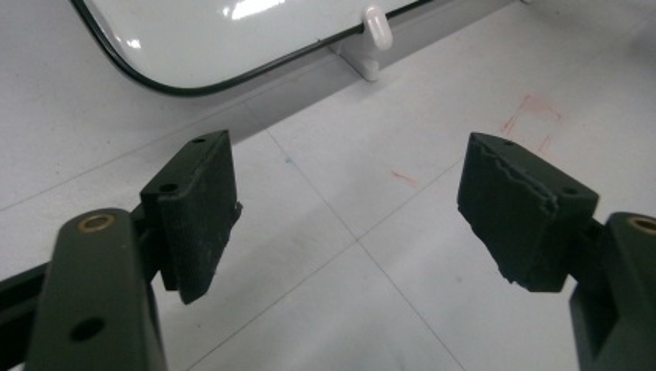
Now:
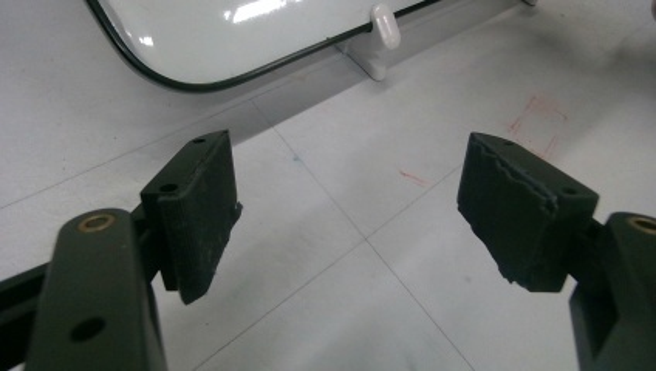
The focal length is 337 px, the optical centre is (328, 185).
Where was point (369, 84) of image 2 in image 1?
[362, 85]
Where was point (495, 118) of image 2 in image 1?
[489, 117]
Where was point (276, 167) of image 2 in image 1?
[268, 169]
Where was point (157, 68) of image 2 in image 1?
[146, 73]
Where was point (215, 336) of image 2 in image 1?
[207, 337]
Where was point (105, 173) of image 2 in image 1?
[99, 177]
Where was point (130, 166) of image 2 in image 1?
[124, 169]
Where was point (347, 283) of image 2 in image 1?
[339, 284]
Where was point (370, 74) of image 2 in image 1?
[363, 75]
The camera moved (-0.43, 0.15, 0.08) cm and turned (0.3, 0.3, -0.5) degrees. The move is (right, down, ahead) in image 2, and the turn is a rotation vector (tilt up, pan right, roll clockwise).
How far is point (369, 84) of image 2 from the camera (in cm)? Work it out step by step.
Match in image 1: (362, 85)
Lens distortion: small
With the camera's turn undone = (362, 85) rotated by (-0.3, -0.3, 0.5) degrees = (361, 87)
Parallax in x = 361 - 369 = -8 px, too small to triangulate
Depth ≈ 19.4 cm
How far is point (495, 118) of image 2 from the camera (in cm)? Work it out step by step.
Match in image 1: (489, 117)
Lens distortion: small
With the camera's turn undone = (489, 117) rotated by (-0.3, -0.3, 0.5) degrees = (487, 120)
Parallax in x = 487 - 495 = -8 px, too small to triangulate
Depth ≈ 19.8 cm
